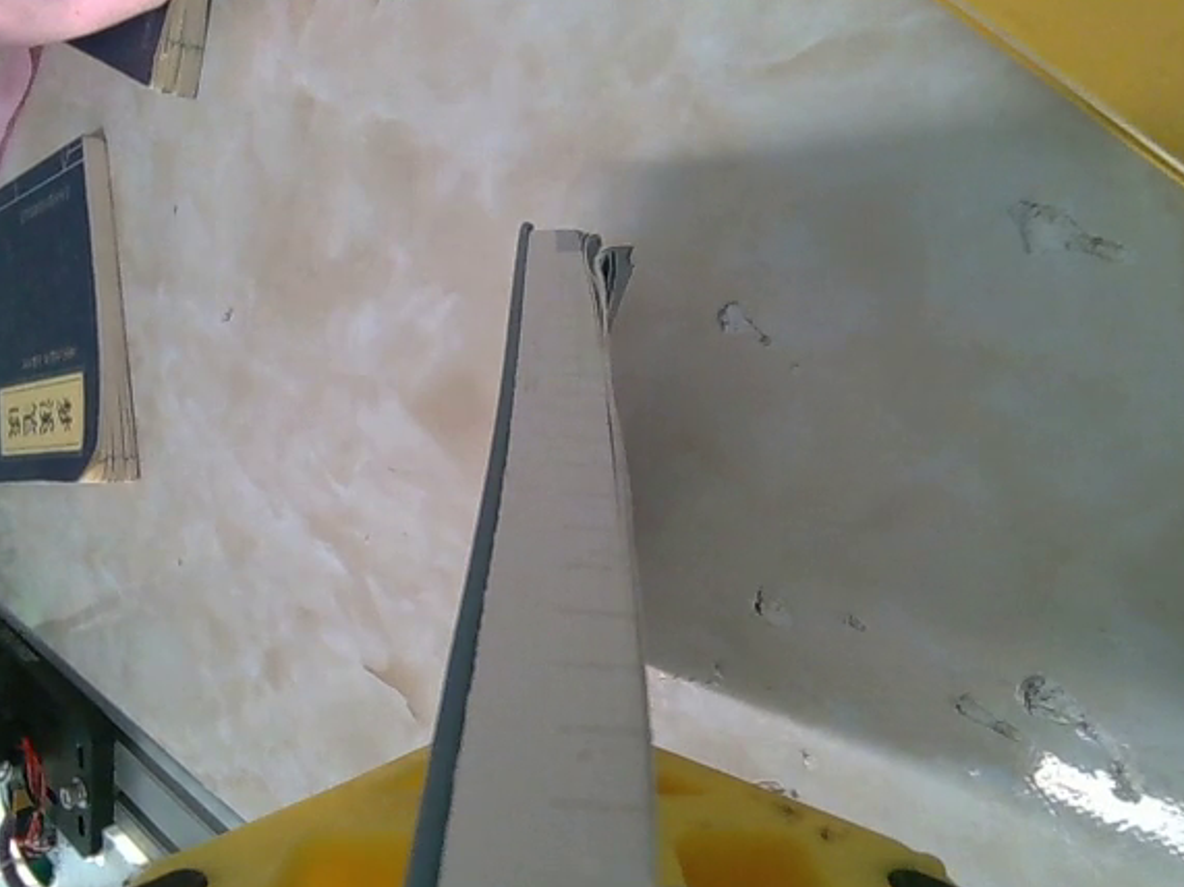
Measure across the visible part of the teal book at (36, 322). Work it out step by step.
True span ~ 12.8 cm
Edge pixels: (36, 166), (36, 479)
Apparent span = 479 - 166 = 313 px
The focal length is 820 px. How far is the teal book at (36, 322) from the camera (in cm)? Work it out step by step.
Depth = focal length * true span / apparent span = 820 * 12.8 / 313 = 33.5 cm
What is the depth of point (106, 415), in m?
0.305
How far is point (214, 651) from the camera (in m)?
0.290
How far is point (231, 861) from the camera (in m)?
0.062
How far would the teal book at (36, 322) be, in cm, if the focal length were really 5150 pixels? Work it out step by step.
Depth = focal length * true span / apparent span = 5150 * 12.8 / 313 = 210.6 cm
